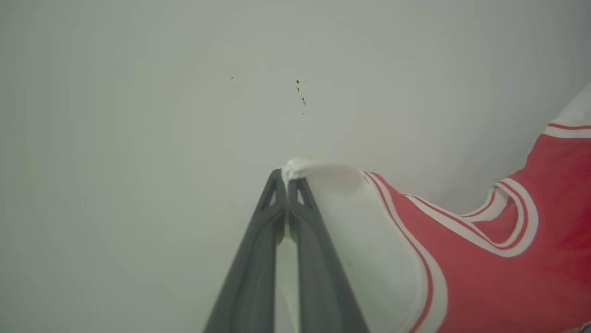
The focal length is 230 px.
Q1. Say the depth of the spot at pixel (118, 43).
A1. 11.9 inches from the camera.

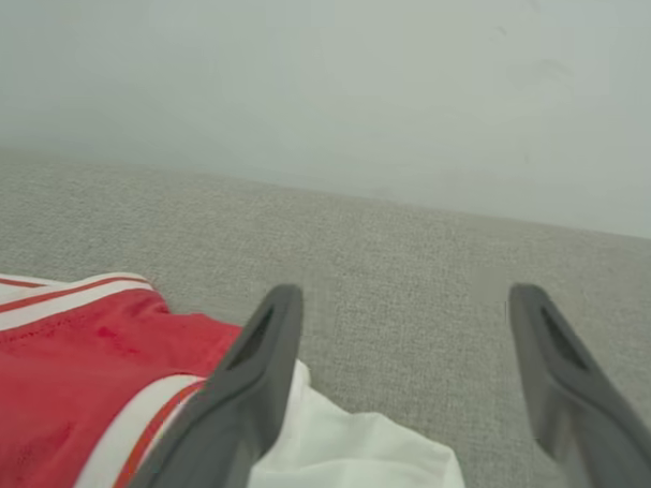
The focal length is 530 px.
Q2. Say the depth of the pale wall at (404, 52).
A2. 19.7 inches from the camera.

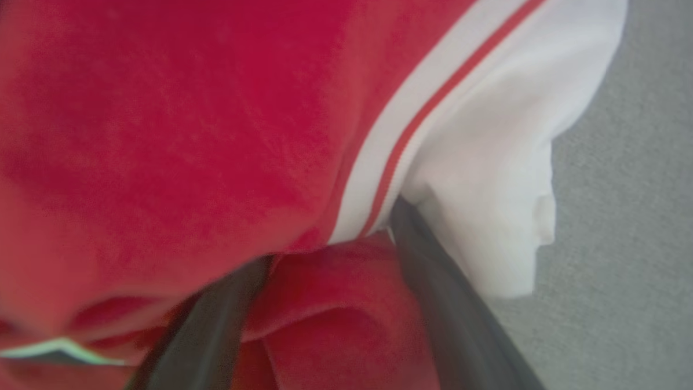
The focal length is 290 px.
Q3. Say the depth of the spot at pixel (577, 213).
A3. 3.8 inches from the camera.

